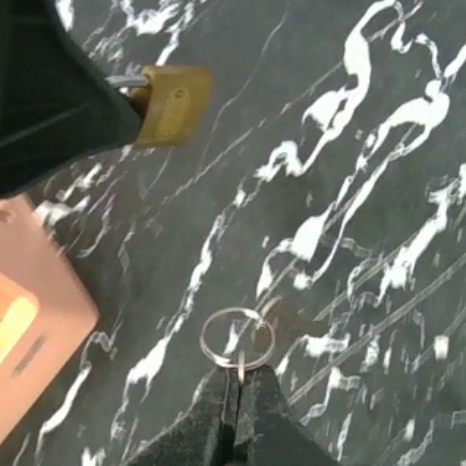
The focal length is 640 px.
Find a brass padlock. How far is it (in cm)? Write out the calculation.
Pixel: (169, 103)
Edges: (170, 66), (170, 144)
Size in the image = 144 - 66 = 78 px
Real size: about 3.3 cm
Distance from the camera = focal length * real size / size in the image = 640 * 3.3 / 78 = 27.1 cm
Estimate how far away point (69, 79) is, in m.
0.21
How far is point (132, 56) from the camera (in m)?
0.37
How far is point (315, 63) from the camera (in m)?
0.30
